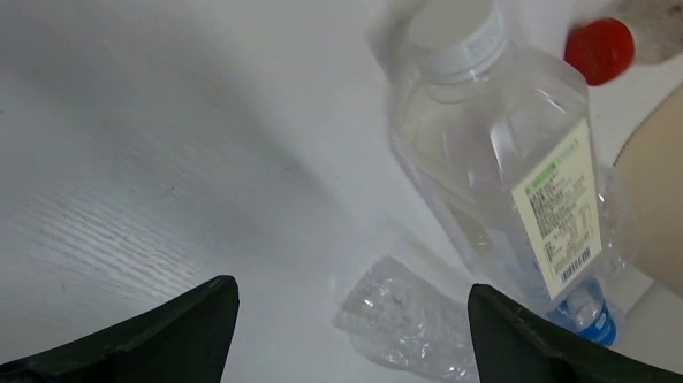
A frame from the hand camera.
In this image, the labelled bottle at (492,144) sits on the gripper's right.
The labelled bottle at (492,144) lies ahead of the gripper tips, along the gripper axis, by 8 centimeters.
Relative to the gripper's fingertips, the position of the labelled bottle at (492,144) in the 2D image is higher.
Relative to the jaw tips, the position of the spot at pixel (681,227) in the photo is higher.
